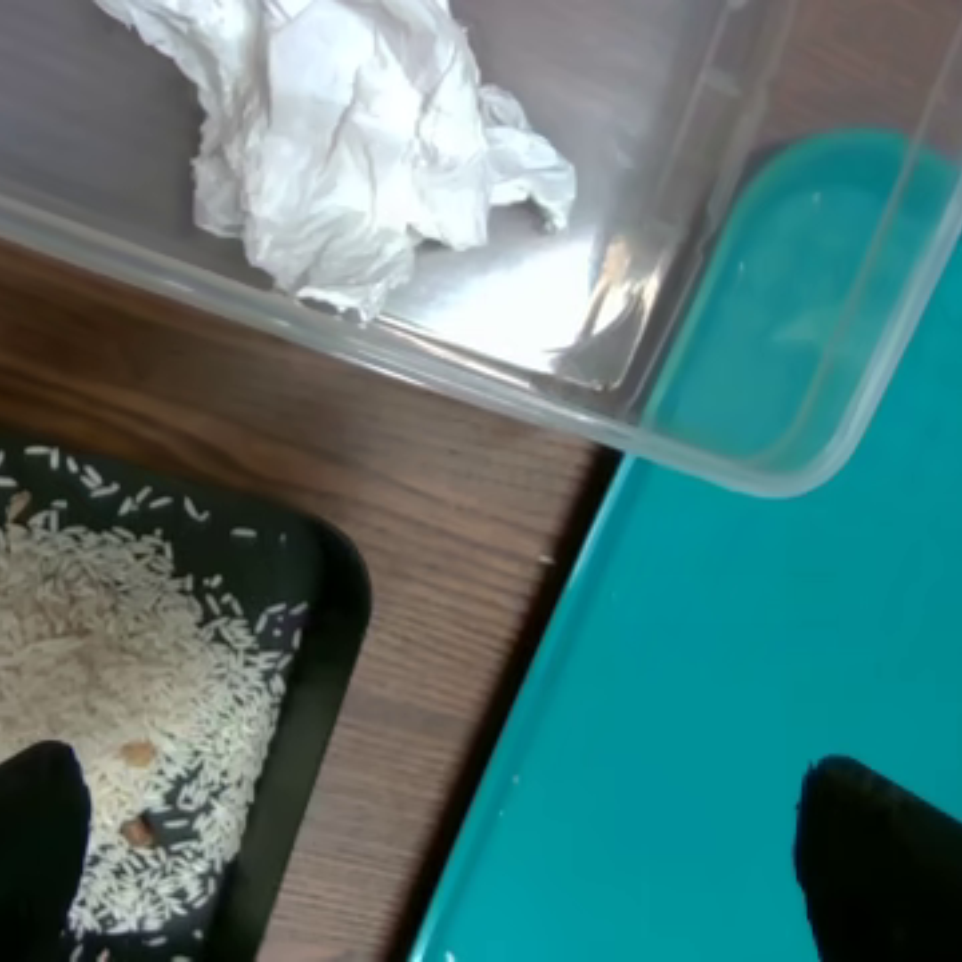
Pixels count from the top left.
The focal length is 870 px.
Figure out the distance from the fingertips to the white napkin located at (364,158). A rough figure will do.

Roughly 0.16 m.

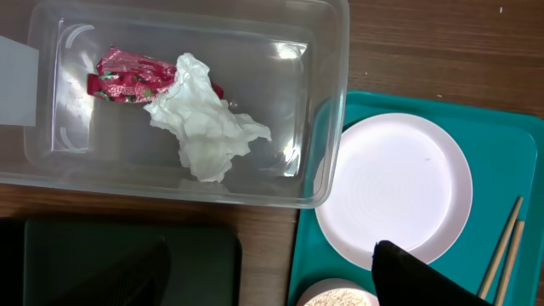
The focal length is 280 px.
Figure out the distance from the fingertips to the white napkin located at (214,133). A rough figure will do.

Roughly 0.21 m.

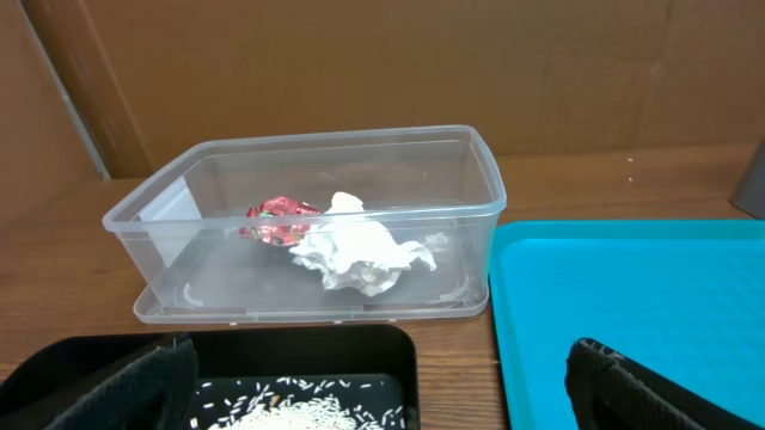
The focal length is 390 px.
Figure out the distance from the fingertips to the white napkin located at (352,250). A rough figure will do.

Roughly 0.20 m.

